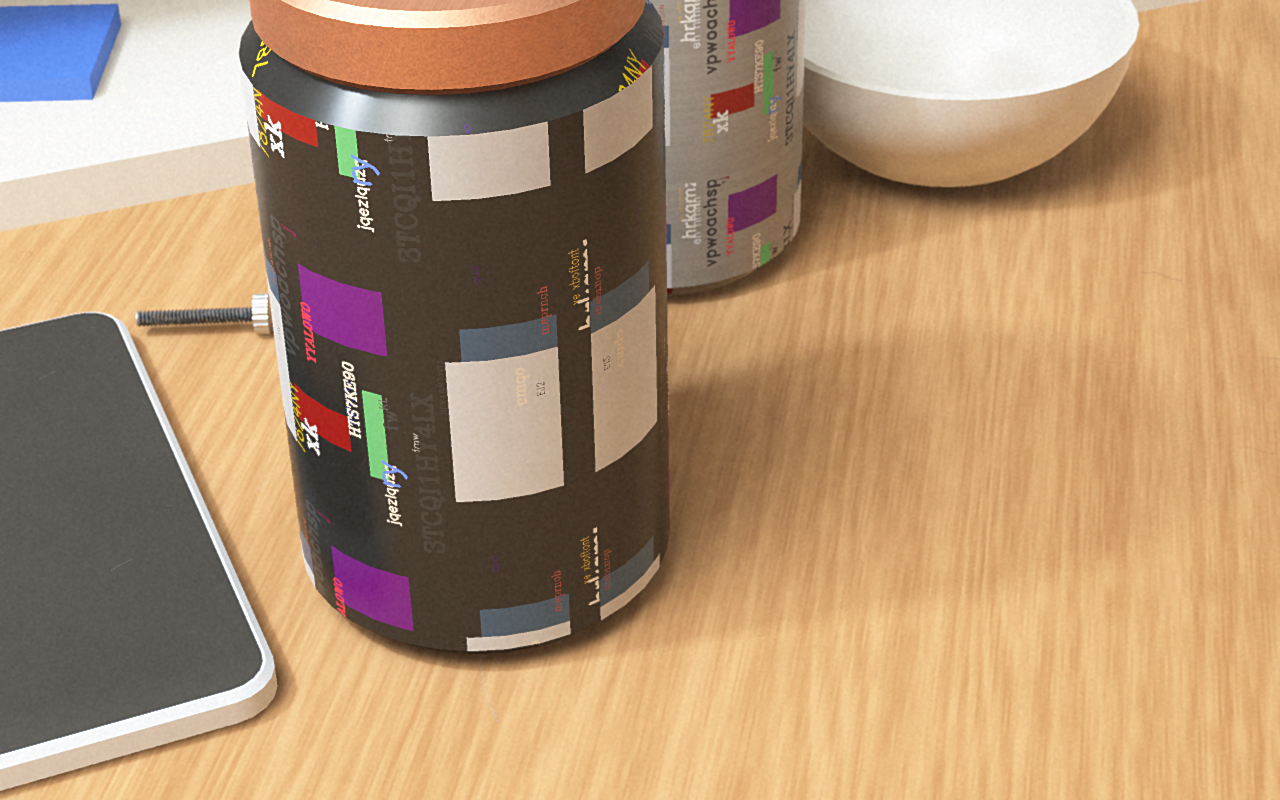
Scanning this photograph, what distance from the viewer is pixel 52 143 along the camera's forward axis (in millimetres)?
597

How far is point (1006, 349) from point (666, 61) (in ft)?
0.34

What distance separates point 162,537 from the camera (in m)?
0.47

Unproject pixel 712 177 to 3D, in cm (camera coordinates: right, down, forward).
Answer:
(1.7, -5.1, 53.4)

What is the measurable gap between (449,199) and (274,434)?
5.59 inches

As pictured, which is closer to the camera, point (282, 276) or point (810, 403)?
point (282, 276)

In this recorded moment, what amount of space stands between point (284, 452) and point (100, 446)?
1.55 inches

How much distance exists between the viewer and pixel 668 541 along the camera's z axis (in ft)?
1.57

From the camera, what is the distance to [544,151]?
1.263ft

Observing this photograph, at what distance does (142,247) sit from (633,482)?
0.640 feet

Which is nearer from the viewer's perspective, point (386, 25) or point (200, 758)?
point (386, 25)

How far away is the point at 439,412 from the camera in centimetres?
41.0

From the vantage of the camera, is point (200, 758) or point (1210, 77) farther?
point (1210, 77)

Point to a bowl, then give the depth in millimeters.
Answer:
(960, 64), 635 millimeters

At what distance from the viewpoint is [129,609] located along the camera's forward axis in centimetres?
45.0

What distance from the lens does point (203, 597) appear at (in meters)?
0.45

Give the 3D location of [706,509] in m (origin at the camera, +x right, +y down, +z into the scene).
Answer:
(0.014, 0.023, 0.487)

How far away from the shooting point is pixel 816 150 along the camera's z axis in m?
0.61
